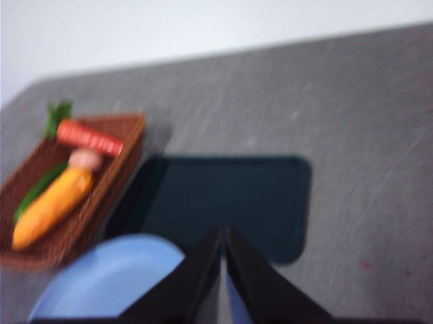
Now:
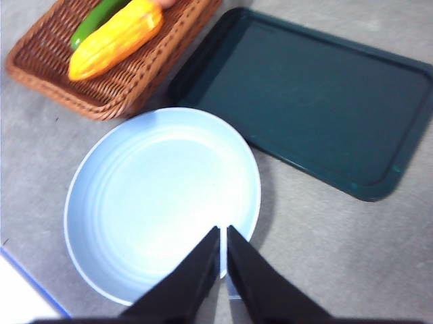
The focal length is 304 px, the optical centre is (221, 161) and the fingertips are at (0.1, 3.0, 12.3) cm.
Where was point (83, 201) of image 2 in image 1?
out of view
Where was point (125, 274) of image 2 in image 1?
out of view
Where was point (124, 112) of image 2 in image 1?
[66, 258]
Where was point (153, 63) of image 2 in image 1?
[86, 213]
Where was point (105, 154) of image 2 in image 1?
[55, 301]
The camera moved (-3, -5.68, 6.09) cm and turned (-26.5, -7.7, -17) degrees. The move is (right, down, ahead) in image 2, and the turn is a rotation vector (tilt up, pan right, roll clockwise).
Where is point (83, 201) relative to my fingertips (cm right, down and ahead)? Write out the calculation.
Same point in image 1: out of view, so can't triangulate
Depth by eye ≈ 31.7 cm
Right of the camera = (x − centre x) × depth ÷ focal length = (83 − 221) × 31.7 ÷ 304 = -14.4 cm
Down from the camera = (y − centre y) × depth ÷ focal length = (201 − 161) × 31.7 ÷ 304 = 4.2 cm
From the fingertips = (right, down, depth) − fingertips = (-14.4, 4.2, 31.7) − (0.1, 3.0, 12.3) = (-14.5, 1.2, 19.4) cm
If I closed now, would that point be between the fingertips? no
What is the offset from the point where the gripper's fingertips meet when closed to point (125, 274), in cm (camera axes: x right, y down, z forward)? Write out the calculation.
Same point in image 1: out of view, so can't triangulate
Depth by eye ≈ 28.5 cm
Right of the camera = (x − centre x) × depth ÷ focal length = (125 − 221) × 28.5 ÷ 304 = -9.0 cm
Down from the camera = (y − centre y) × depth ÷ focal length = (274 − 161) × 28.5 ÷ 304 = 10.6 cm
From the fingertips = (right, down, depth) − fingertips = (-9.0, 10.6, 28.5) − (0.1, 3.0, 12.3) = (-9.1, 7.6, 16.2) cm
If I closed now, would that point be between the fingertips? no
